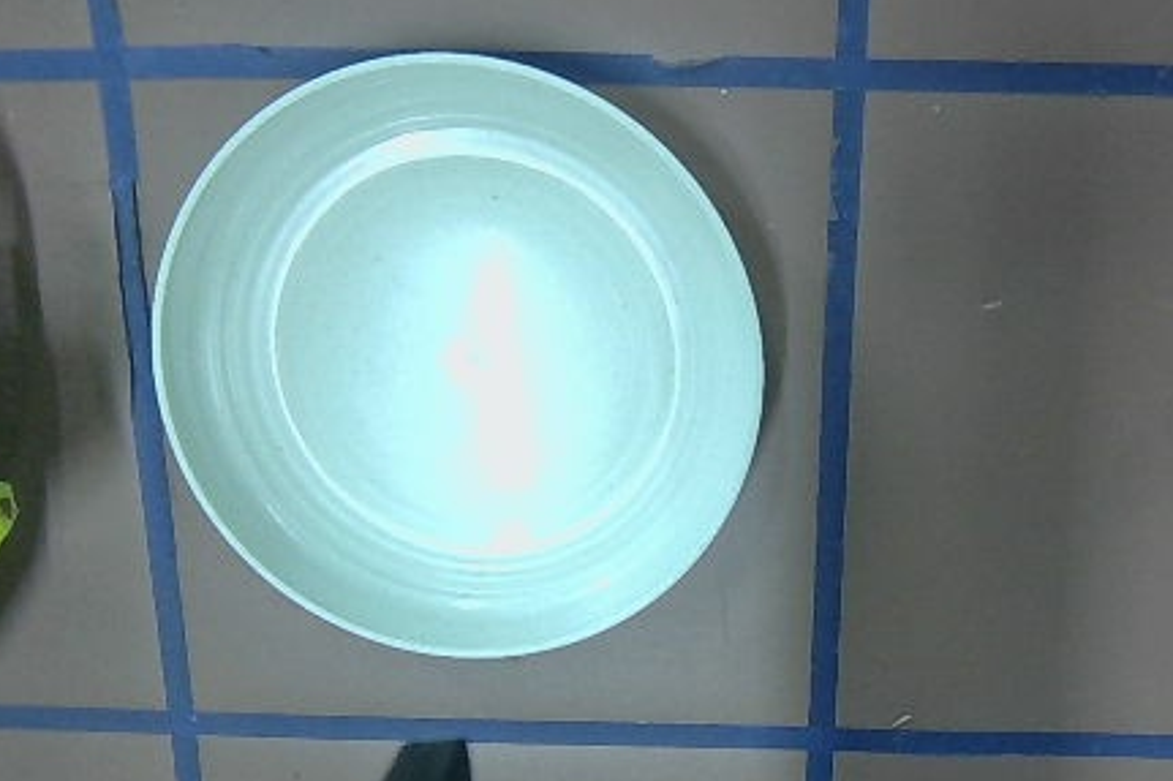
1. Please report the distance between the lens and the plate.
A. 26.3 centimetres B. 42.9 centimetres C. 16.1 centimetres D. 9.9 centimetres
B. 42.9 centimetres
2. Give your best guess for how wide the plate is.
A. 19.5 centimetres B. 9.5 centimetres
A. 19.5 centimetres
